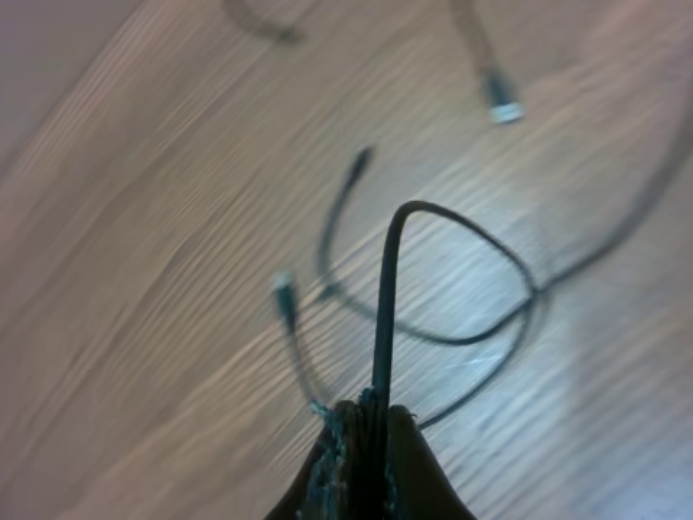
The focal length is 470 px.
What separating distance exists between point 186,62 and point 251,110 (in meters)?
0.101

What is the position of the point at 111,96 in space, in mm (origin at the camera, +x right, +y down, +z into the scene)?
(-250, -176, 519)

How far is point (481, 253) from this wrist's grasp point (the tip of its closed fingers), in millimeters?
264

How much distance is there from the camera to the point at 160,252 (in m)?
0.467

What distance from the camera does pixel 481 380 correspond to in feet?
1.084

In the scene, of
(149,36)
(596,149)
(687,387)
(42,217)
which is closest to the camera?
(687,387)

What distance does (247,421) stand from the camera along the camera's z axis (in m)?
0.408

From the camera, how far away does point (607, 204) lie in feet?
1.005

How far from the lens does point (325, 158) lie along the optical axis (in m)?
0.402

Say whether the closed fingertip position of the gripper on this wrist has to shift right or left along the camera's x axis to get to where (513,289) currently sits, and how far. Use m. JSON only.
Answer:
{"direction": "right", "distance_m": 0.113}

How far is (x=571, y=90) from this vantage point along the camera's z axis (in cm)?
32.4

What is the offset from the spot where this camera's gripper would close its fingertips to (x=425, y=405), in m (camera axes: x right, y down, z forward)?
(0.052, 0.074, 0.251)

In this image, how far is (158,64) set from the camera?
1.627 feet

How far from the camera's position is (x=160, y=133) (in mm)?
484

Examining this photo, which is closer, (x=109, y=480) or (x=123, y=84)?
(x=109, y=480)

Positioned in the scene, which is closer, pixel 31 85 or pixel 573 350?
pixel 573 350

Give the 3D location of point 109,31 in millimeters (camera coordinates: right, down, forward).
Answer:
(-253, -246, 518)

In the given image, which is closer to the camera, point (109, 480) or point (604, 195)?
point (604, 195)

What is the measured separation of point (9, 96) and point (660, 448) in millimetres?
672

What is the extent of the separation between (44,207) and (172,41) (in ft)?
0.771

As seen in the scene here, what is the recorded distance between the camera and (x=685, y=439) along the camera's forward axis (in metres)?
0.275

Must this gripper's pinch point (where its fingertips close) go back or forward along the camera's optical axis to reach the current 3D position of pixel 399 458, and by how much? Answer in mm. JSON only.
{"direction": "back", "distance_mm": 26}

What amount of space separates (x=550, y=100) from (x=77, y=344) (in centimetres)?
50.1

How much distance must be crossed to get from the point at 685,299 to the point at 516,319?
0.106 metres

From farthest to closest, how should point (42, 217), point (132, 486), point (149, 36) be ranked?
point (42, 217)
point (149, 36)
point (132, 486)

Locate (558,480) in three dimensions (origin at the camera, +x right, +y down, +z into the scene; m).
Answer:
(0.142, 0.148, 0.303)

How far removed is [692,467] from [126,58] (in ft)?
2.020
